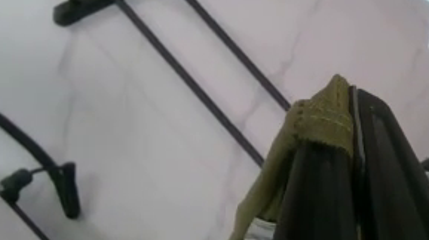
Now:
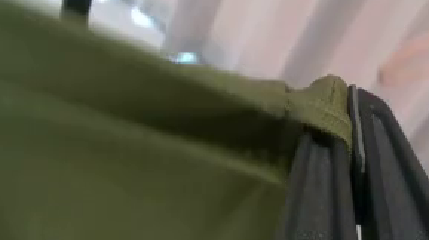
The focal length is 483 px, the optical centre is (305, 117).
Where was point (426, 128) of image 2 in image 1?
out of view
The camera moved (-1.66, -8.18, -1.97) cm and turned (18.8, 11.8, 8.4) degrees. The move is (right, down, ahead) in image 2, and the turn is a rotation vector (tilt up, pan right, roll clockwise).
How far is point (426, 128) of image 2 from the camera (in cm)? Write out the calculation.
Same point in image 1: out of view, so can't triangulate
Depth ~ 129.5 cm
